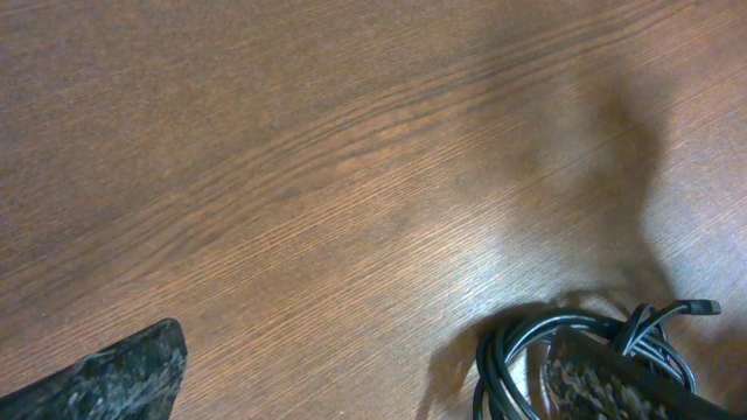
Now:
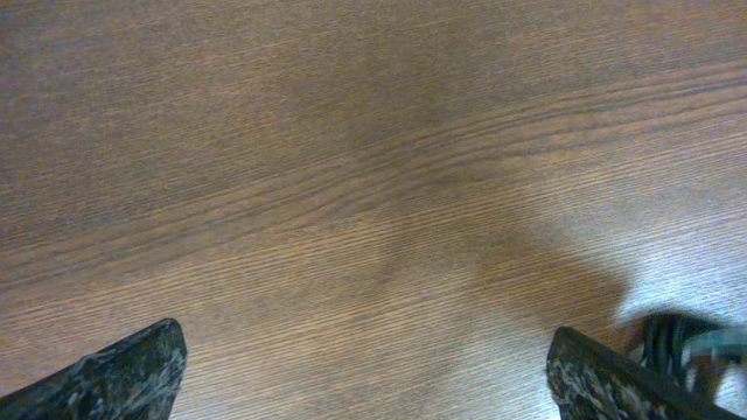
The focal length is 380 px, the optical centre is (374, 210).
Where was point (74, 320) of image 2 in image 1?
out of view
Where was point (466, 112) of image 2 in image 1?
[293, 125]
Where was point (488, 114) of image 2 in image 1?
[316, 123]
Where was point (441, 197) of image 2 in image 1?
[285, 212]
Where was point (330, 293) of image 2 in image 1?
[188, 336]
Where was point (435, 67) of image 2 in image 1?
[254, 86]
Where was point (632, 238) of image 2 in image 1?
[470, 211]
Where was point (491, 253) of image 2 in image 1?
[346, 255]
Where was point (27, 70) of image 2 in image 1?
out of view
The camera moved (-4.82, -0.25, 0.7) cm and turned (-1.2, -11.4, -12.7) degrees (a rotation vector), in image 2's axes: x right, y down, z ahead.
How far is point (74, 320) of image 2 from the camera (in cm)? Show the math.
Match in image 1: out of view, so can't triangulate
Estimated depth ≈ 21.7 cm
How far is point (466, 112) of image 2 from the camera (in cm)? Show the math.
Match in image 1: (293, 125)
Lens distortion: small
Corrected for the turn = (293, 125) rotated by (1.2, 11.4, 12.7) degrees = (390, 111)
Parallax in x = 390 − 466 = -76 px
Pixels from centre = 390 − 374 = 16 px
Depth = (focal length × move right − pixels from centre × move ahead) ÷ parallax = (380 × (-4.82) − 16 × 0.7) ÷ (-76) = (-1831.6 − 11.2) ÷ (-76) = -1842.8 ÷ (-76) = 24.2 cm
